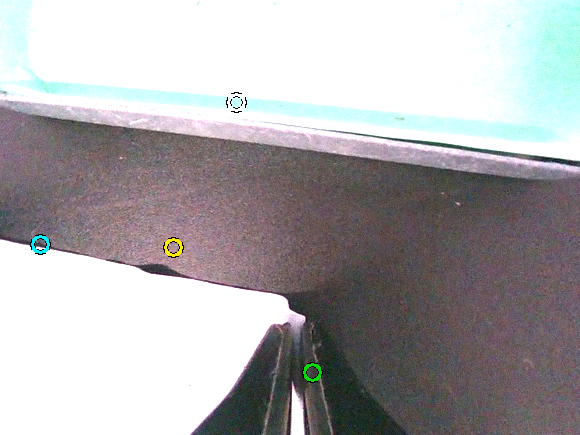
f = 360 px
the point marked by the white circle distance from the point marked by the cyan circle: 7.2cm.
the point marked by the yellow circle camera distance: 10.1cm.
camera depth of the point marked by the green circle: 7.0cm.
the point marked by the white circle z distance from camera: 9.9cm.
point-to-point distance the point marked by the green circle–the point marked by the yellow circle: 5.3cm.
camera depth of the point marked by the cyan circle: 10.5cm.
